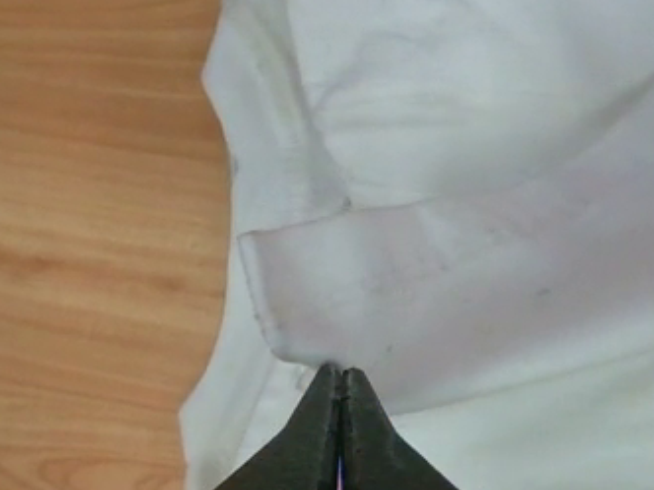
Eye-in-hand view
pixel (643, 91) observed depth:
0.255 metres
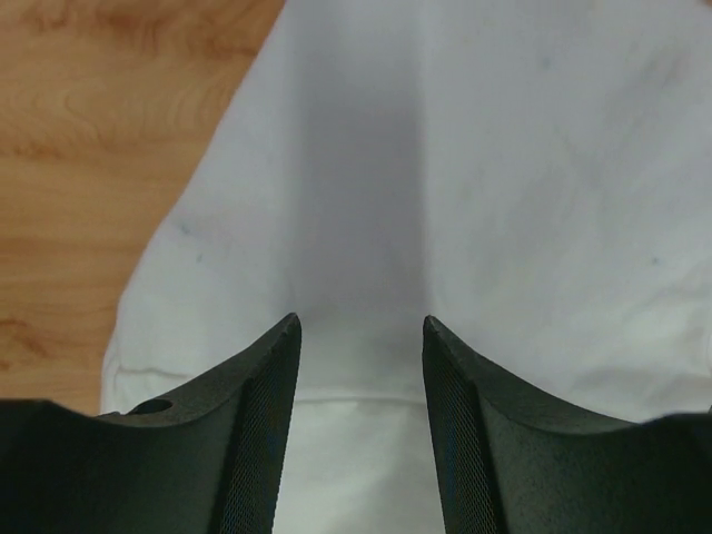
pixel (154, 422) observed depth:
0.061 metres
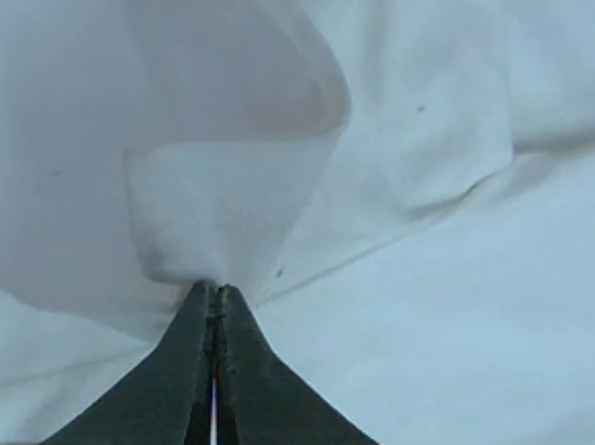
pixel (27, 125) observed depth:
0.221 metres
